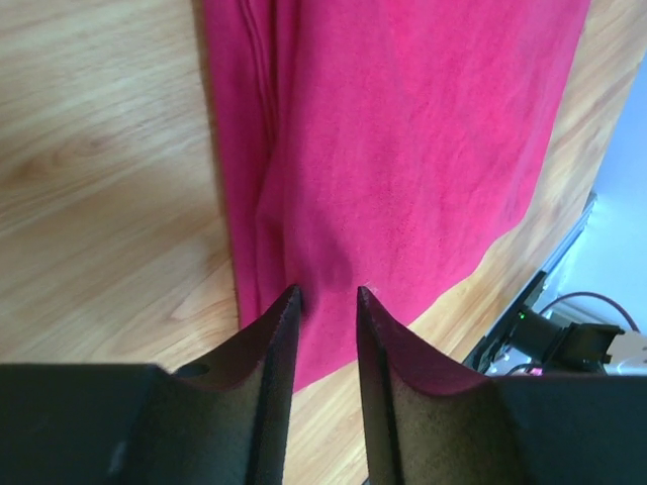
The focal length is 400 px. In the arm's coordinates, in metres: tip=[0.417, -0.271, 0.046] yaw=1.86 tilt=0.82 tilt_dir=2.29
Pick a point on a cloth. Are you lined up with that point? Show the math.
Cloth: at (385, 125)
Where the gripper would land if it went straight down: (320, 294)
Gap right in the picture ~ 0.030 m
Gap up in the picture ~ 0.059 m
Picture right, in the arm's axes = (cos(yaw), sin(yaw)) = (cos(1.86), sin(1.86)) = (-0.285, 0.958)
Picture up, in the arm's axes = (-sin(yaw), cos(yaw)) = (-0.958, -0.285)
Move = gap right * picture right + gap up * picture up = 0.030 * (-0.285, 0.958) + 0.059 * (-0.958, -0.285) = (-0.065, 0.012) m
Goal = tip + move = (0.417, -0.271) + (-0.065, 0.012) = (0.352, -0.259) m
Length of the move = sqrt((-0.065)**2 + 0.012**2) = 0.066 m
Lined up (within 0.02 m)? 0.066 >= 0.02, so no
